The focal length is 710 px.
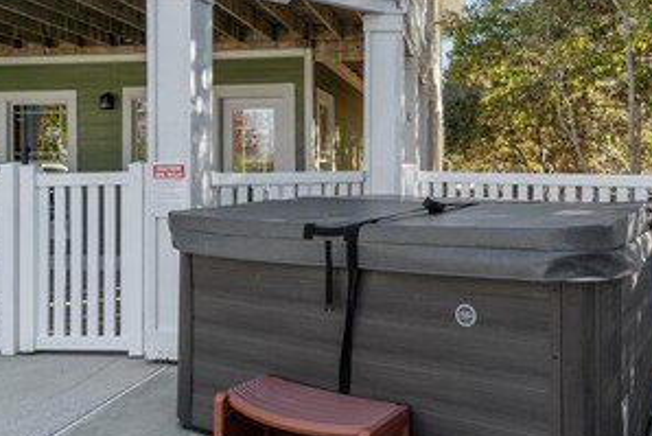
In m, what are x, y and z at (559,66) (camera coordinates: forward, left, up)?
(7.79, -2.68, 1.73)

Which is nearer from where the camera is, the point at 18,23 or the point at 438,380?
the point at 438,380

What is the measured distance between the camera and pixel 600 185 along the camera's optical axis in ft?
14.9

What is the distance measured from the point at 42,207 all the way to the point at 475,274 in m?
3.56

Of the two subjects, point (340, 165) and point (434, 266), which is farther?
point (340, 165)

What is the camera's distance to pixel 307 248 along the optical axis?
279 cm

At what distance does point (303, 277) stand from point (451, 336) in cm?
70

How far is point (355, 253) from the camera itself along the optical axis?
2.66m

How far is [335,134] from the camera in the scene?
35.1ft

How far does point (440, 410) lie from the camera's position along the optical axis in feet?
8.29

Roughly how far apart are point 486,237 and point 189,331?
63.0 inches

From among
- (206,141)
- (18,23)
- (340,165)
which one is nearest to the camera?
(206,141)

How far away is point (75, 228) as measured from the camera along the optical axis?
4.92 metres

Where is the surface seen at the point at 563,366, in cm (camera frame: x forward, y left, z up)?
(222, -76, -47)

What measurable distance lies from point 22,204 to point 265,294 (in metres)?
2.67

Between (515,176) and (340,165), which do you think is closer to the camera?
(515,176)

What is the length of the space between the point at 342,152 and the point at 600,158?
403 centimetres

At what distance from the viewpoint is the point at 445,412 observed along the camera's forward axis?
2519 millimetres

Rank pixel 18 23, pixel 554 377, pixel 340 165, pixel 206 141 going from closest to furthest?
pixel 554 377 < pixel 206 141 < pixel 18 23 < pixel 340 165

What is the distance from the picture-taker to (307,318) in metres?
2.89

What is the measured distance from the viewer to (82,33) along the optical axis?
8609 mm

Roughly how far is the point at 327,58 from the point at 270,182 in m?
4.04

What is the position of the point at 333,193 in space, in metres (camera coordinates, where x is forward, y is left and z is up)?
(5.43, -0.08, 0.19)
